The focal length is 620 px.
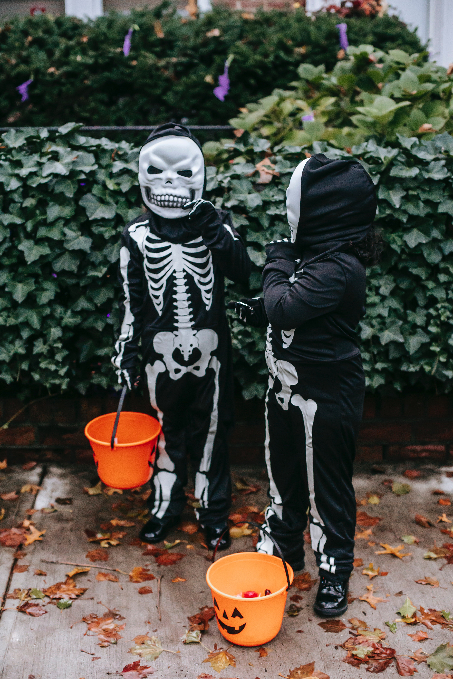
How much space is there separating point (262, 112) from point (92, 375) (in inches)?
80.6

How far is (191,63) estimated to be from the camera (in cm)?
500

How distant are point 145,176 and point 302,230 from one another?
0.85 m

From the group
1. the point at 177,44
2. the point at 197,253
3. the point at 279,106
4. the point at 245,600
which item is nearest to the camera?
the point at 245,600

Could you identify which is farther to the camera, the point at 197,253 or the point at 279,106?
the point at 279,106

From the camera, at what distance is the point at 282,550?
2.91m

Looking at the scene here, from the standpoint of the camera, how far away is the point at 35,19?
5.09 metres

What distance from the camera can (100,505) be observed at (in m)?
3.58

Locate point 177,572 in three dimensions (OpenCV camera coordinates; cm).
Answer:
(-24, 113, 301)

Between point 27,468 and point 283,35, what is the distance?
3.82m

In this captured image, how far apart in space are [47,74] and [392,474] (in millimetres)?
3962

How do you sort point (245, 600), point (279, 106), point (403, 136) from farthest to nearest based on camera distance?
point (279, 106) > point (403, 136) > point (245, 600)

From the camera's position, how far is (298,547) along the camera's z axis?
2941mm

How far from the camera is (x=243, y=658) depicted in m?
2.48

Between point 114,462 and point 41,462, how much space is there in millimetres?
1276

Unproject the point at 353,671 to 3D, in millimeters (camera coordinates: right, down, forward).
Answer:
(493, 1285, 2406)

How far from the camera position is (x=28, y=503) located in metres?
3.54

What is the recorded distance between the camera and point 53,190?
3457 millimetres

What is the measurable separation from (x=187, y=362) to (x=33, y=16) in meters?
3.87

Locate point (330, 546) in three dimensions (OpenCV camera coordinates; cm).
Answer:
(45, 89, 268)

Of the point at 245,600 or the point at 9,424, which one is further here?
the point at 9,424

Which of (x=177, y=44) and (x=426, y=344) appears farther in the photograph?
(x=177, y=44)

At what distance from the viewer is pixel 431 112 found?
3787 millimetres
